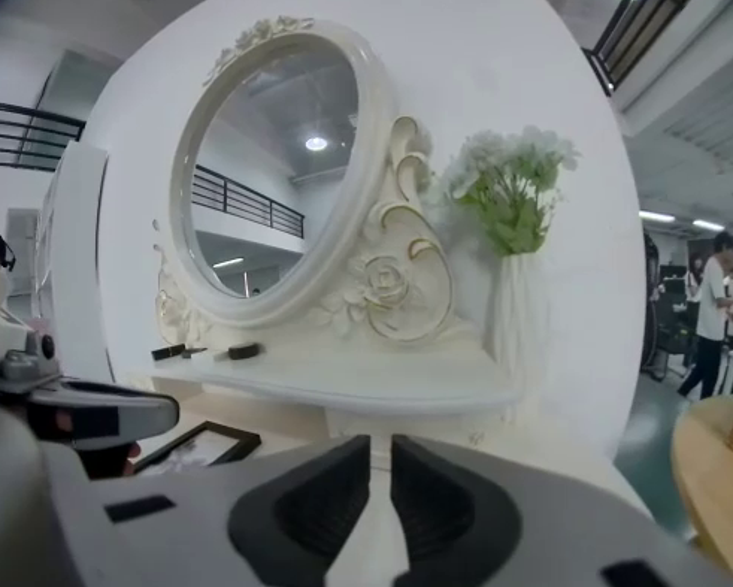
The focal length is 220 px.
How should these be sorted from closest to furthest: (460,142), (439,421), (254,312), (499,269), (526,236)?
(439,421) < (526,236) < (499,269) < (460,142) < (254,312)

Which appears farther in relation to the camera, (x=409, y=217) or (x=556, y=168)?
(x=409, y=217)

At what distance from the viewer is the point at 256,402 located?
1.162ft

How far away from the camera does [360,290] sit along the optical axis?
0.30 meters

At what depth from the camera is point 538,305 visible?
20.6cm

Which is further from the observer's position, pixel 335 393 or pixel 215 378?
pixel 215 378

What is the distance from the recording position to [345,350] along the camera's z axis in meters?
0.32

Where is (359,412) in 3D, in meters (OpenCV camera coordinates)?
(-0.008, 0.108, 0.186)

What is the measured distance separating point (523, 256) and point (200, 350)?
0.54 meters

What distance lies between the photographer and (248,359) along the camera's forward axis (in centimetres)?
33.6

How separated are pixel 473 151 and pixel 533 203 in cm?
9.2

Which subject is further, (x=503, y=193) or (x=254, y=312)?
(x=254, y=312)

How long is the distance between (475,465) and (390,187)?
0.997ft

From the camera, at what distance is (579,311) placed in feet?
0.80

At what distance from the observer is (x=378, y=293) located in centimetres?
28.0

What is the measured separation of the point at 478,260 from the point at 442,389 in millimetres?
168

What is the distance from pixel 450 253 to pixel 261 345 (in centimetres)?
33.1

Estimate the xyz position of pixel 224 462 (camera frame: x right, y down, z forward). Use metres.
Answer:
(-0.159, 0.178, 0.185)

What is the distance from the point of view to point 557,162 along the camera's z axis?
168 millimetres

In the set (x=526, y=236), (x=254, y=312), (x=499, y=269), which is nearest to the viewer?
(x=526, y=236)

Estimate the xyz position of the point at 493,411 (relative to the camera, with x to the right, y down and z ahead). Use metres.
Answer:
(0.104, 0.096, 0.153)

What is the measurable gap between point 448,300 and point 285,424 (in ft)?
0.93

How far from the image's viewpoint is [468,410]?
0.15m
